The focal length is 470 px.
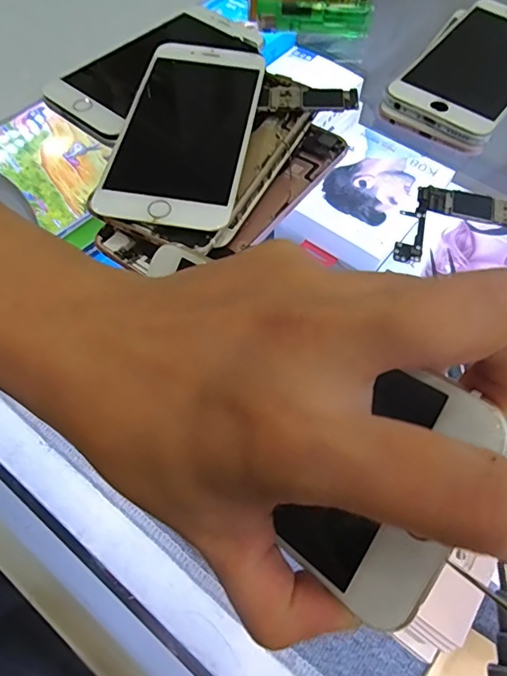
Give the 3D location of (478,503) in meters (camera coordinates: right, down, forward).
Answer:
(0.038, 0.028, 0.080)

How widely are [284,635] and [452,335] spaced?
0.08 m

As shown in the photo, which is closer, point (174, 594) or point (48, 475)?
point (174, 594)

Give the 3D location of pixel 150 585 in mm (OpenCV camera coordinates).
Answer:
(-88, 211, 405)

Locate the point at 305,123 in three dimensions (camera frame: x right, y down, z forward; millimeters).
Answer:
(29, -119, 262)

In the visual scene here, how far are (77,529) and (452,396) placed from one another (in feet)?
1.33

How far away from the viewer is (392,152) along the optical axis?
22.74 inches

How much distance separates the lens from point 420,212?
248 millimetres

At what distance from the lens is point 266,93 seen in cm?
26.2

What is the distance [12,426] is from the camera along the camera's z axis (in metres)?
0.47

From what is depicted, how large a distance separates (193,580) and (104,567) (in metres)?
0.08

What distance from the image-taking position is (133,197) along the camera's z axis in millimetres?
218

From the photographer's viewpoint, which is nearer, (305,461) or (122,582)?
(305,461)

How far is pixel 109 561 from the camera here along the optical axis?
0.41 m

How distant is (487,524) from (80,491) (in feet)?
1.41

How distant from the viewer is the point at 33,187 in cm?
44.8

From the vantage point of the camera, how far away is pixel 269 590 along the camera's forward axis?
0.391ft

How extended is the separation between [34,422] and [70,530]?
11.5 centimetres

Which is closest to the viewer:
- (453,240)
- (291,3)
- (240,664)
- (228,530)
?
(228,530)

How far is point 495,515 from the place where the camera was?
79 mm

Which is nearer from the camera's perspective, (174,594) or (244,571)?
(244,571)

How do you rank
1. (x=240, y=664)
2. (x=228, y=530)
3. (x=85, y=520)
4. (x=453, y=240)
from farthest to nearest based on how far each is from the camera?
(x=453, y=240) → (x=85, y=520) → (x=240, y=664) → (x=228, y=530)

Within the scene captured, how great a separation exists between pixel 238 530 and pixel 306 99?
0.760ft
